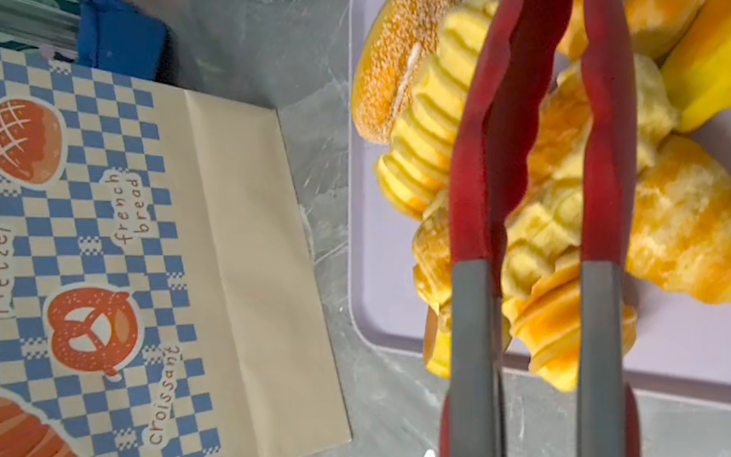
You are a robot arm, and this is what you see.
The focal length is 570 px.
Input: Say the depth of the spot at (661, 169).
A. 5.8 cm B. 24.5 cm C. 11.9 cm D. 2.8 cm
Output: B
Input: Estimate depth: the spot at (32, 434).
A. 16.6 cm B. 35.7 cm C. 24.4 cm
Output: B
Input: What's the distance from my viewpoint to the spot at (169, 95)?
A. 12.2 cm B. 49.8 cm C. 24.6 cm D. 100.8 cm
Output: B
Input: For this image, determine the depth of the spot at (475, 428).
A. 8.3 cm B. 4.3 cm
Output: A
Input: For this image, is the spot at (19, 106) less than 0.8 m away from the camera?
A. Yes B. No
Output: A
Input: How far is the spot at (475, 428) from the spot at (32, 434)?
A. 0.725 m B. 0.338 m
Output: B
